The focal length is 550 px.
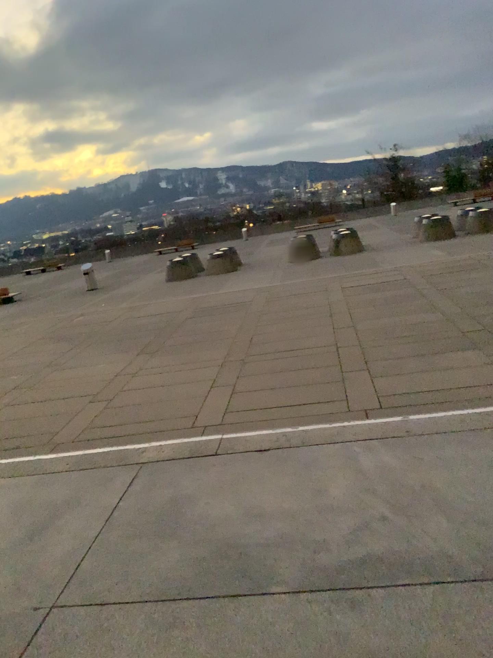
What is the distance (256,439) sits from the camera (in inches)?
153

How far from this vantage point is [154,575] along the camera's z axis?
2547 millimetres

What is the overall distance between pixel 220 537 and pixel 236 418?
1785 millimetres

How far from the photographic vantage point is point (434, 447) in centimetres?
333

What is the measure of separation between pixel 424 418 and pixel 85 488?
2.26 metres

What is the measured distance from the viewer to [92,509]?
3252 millimetres

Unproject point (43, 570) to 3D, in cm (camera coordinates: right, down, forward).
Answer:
(-101, 124, 272)

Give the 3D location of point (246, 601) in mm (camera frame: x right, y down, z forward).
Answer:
(5, 1168, 2283)

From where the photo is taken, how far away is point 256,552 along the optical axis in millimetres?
2586

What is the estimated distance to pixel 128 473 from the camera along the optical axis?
3648mm

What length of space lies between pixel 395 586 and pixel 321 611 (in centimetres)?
32

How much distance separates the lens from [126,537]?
290cm

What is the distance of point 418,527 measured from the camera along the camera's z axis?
2568 millimetres

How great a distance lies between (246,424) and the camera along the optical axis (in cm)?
441

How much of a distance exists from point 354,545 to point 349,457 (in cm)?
90

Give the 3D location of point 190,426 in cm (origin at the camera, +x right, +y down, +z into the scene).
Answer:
(-46, 87, 453)
